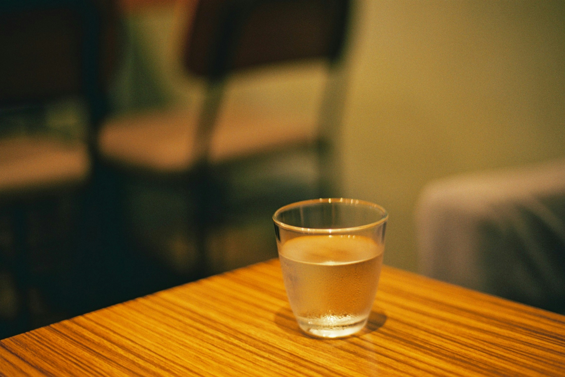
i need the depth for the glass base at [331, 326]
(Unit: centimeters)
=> 54.9 centimeters
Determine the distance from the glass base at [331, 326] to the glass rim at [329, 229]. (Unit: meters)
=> 0.067 meters
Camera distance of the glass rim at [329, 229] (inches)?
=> 21.5 inches
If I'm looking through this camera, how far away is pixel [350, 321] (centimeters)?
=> 55.0 centimeters
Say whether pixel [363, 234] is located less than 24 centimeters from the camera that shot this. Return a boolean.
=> False
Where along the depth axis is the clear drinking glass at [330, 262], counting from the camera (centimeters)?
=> 53.6 centimeters
